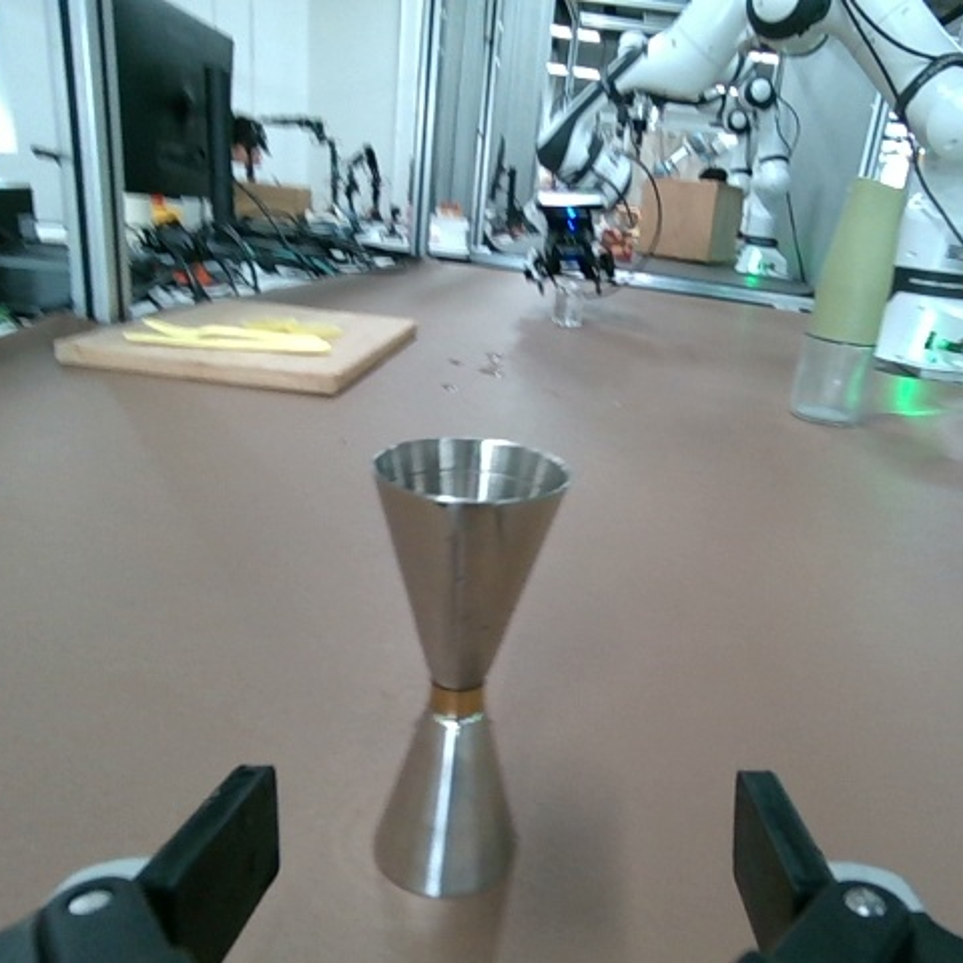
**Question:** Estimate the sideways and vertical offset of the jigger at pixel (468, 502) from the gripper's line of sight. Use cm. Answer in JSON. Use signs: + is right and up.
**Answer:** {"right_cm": -0.9, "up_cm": 5.9}

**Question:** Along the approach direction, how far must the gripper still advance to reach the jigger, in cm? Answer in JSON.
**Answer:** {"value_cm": 1.0}

